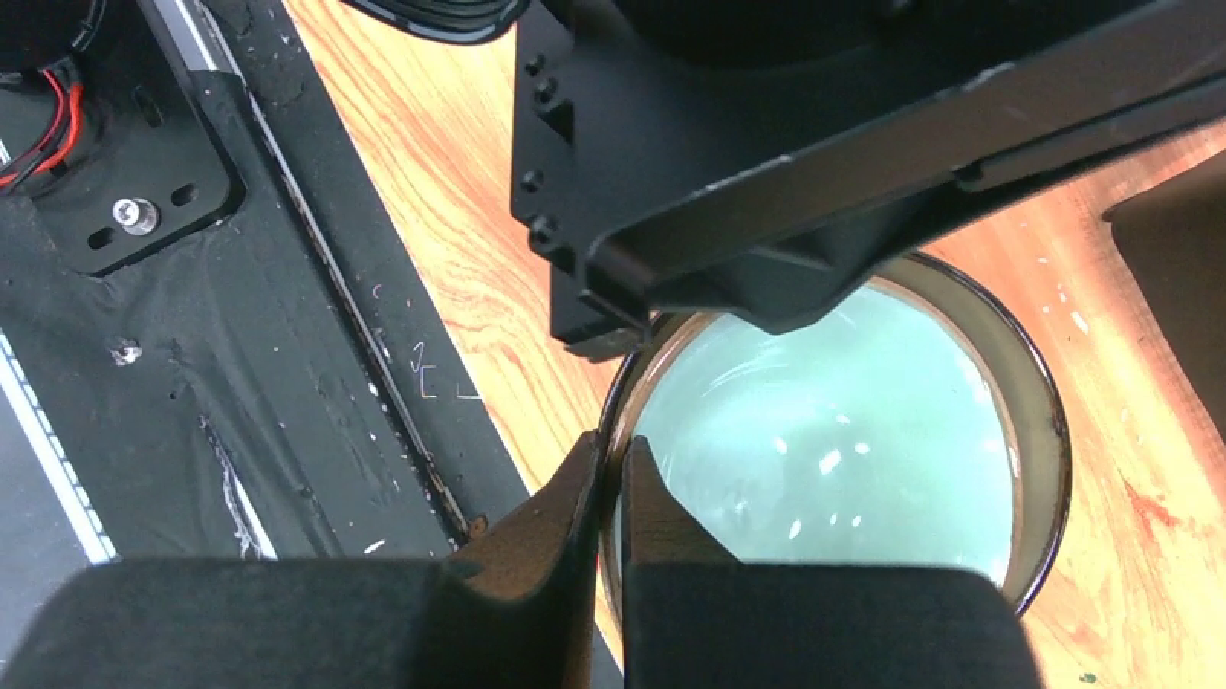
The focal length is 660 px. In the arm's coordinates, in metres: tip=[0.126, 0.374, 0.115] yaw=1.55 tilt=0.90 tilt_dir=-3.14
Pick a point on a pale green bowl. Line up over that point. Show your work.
Pale green bowl: at (856, 436)
Going straight down, the gripper lands at: (634, 424)
Offset right in the picture ~ 0.067 m
Offset up in the picture ~ -0.001 m
Picture right, in the arm's axes = (cos(yaw), sin(yaw)) = (cos(1.55), sin(1.55)) = (0.021, 1.000)
Picture up, in the arm's axes = (-sin(yaw), cos(yaw)) = (-1.000, 0.021)
Move = offset right * picture right + offset up * picture up = 0.067 * (0.021, 1.000) + (-0.001) * (-1.000, 0.021) = (0.002, 0.067) m
Target = tip + move = (0.126, 0.374) + (0.002, 0.067) = (0.128, 0.441) m
Distance to move = sqrt(0.002**2 + 0.067**2) = 0.067 m
Lined up already (within 0.02 m)? 0.067 >= 0.02, so no
